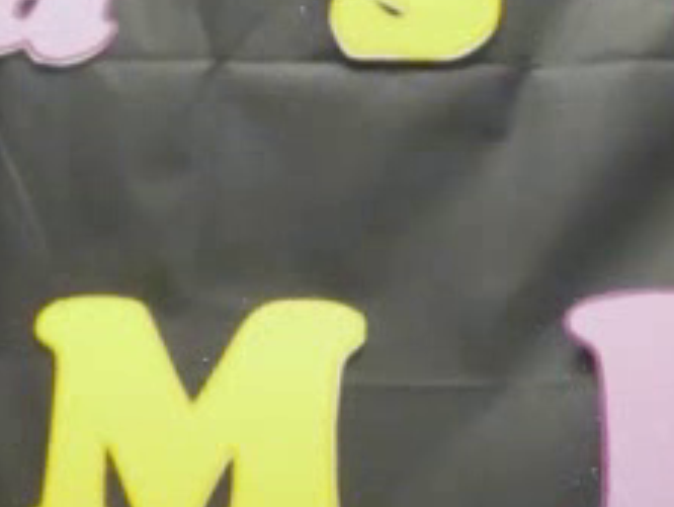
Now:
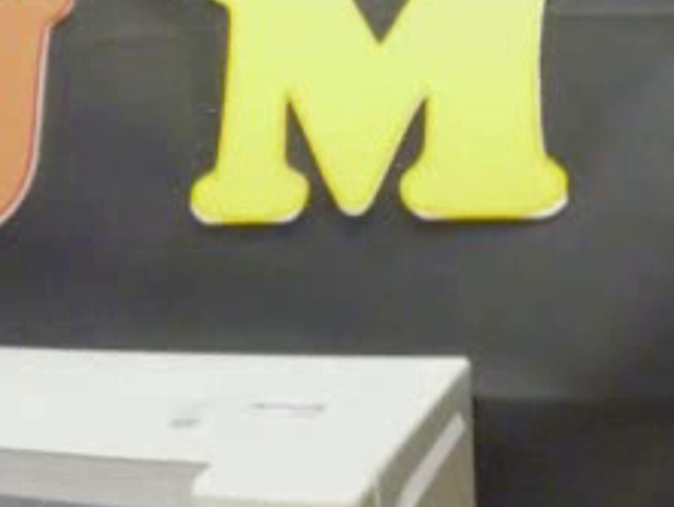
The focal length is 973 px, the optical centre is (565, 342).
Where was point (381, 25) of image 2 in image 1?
[192, 385]
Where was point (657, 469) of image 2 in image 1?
out of view
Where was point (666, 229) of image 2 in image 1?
out of view
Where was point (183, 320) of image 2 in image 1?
out of view
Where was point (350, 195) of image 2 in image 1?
out of view
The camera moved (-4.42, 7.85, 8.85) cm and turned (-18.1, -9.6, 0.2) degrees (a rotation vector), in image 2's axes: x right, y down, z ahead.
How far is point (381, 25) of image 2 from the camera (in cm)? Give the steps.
Match in image 1: (192, 385)
Lens distortion: too large to triangulate
Depth by eye ≈ 84.6 cm
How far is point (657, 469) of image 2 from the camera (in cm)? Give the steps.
Match in image 1: out of view, so can't triangulate
Depth by eye ≈ 86.4 cm
